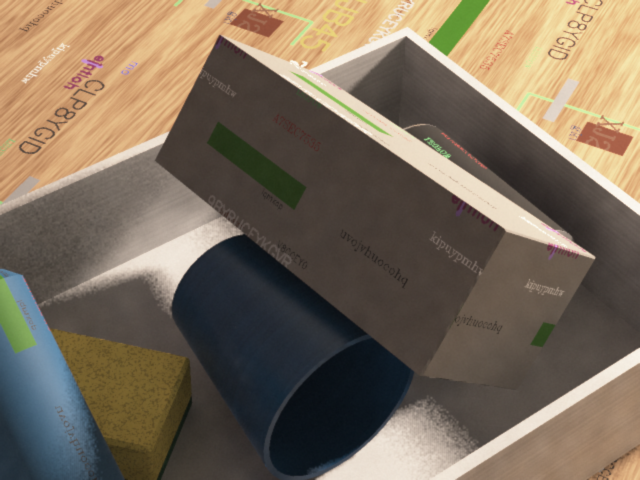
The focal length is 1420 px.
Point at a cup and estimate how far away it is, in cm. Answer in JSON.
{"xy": [276, 350], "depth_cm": 63.6}
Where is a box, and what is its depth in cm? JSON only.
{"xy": [373, 218], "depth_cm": 62.8}
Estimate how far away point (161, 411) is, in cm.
66.6
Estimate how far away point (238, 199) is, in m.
0.68
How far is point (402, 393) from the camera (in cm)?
68.7
